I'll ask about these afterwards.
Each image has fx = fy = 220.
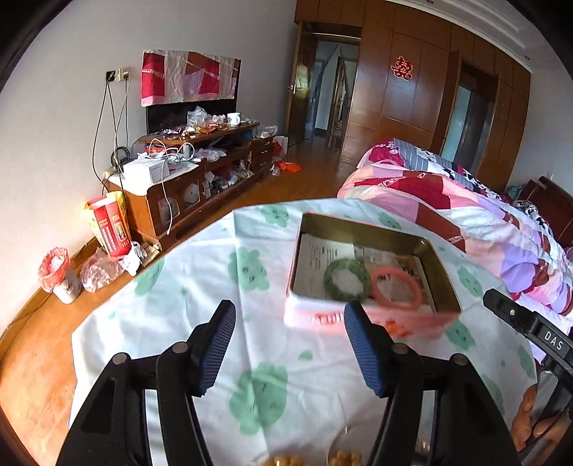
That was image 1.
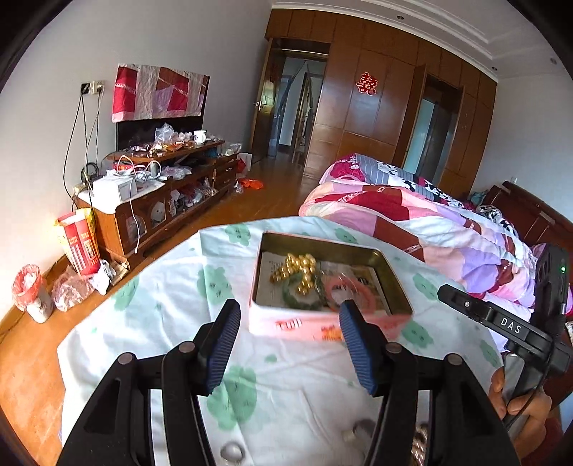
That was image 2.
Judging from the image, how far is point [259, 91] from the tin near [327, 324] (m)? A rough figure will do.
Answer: 3.3 metres.
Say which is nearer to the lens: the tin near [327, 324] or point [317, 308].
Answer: The tin near [327, 324].
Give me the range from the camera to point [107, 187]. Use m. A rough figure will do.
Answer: 0.7 metres.
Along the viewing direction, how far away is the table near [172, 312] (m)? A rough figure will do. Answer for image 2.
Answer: 0.2 metres.
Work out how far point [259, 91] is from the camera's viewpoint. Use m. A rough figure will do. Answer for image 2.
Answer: 2.6 metres.
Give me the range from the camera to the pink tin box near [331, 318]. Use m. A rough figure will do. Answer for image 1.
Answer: 0.2 metres.
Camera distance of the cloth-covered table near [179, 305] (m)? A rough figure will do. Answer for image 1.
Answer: 0.2 metres.
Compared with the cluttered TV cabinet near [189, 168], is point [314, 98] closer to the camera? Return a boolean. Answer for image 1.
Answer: False
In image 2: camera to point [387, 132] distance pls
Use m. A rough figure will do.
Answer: 2.5 metres.
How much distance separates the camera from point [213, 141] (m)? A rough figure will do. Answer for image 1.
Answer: 1.5 metres.
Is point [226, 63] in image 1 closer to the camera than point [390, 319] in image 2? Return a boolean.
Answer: False
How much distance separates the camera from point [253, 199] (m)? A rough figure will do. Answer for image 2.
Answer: 2.1 metres.
